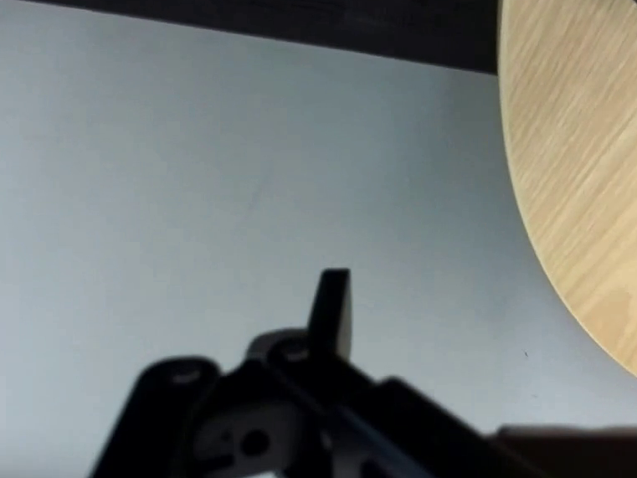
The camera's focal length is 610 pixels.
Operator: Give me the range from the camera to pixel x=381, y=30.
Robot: around 100.9 cm
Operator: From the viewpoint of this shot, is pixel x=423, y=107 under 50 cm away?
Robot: no
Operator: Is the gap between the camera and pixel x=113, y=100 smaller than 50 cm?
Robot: no
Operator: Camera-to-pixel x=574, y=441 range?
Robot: around 9.0 cm
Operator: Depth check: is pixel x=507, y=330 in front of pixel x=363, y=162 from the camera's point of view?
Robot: yes
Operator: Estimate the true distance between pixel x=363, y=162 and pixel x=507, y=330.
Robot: around 28.5 cm
